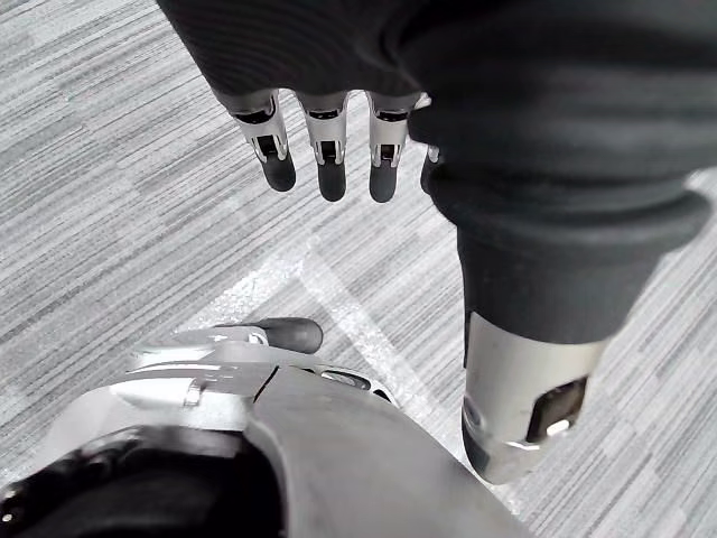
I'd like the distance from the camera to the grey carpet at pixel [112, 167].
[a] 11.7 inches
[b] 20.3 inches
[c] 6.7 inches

[b] 20.3 inches

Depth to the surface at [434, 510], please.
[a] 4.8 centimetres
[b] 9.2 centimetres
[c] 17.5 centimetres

[b] 9.2 centimetres

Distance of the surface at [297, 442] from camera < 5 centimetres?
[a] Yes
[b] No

[b] No

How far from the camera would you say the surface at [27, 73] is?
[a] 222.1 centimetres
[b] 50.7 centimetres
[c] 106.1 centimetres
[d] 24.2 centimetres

[b] 50.7 centimetres

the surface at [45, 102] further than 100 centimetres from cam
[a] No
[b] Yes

[a] No

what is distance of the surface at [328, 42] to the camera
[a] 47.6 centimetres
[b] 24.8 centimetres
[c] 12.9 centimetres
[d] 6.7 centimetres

[d] 6.7 centimetres

